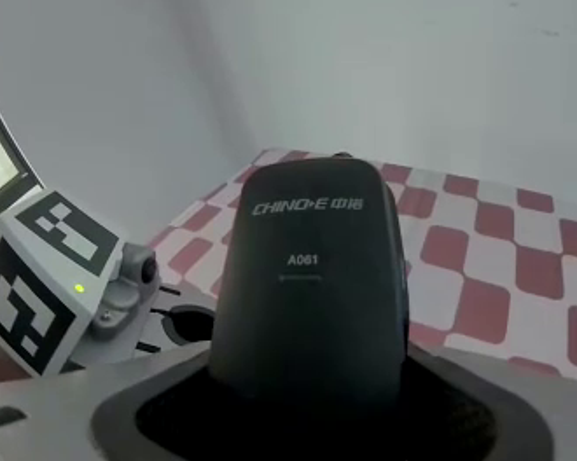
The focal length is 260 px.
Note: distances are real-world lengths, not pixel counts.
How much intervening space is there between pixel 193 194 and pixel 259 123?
592 mm

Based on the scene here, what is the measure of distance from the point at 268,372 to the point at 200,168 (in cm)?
165.3

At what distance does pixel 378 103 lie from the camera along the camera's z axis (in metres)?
0.969

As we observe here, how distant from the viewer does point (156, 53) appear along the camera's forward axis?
3.766 feet

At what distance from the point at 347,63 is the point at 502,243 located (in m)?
0.922

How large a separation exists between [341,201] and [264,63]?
1309mm

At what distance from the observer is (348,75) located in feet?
3.140

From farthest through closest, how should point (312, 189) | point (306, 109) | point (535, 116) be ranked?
point (306, 109)
point (535, 116)
point (312, 189)

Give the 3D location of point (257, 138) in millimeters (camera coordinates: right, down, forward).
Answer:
(-188, -544, 1517)

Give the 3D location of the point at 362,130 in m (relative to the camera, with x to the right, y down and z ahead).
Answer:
(0.328, -0.448, 1.095)

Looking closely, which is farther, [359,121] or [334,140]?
[334,140]

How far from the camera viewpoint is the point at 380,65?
855 mm

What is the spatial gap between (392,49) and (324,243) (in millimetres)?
1027

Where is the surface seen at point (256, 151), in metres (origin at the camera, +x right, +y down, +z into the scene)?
(-0.206, -0.493, 1.602)

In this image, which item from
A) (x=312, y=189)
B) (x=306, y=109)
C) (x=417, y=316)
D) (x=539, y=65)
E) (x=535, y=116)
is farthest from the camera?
(x=306, y=109)

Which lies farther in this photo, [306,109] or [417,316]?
[306,109]

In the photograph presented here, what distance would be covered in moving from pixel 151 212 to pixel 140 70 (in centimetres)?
74.3

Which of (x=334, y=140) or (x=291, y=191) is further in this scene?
(x=334, y=140)

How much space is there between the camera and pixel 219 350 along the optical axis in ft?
0.270

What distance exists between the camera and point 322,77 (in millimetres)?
1026

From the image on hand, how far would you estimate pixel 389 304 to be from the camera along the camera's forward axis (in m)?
0.076

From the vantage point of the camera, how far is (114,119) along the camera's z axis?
1.101 meters

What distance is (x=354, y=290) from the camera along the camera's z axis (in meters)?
0.079
